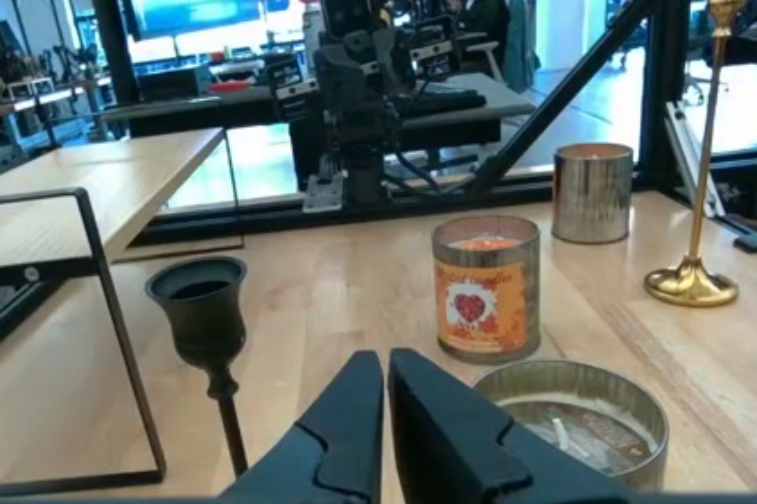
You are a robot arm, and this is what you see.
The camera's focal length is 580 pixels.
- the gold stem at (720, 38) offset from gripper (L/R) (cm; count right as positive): 27
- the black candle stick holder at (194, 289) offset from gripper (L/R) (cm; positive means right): -5
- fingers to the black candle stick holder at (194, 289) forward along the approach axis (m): 0.08
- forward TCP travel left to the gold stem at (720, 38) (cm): 34
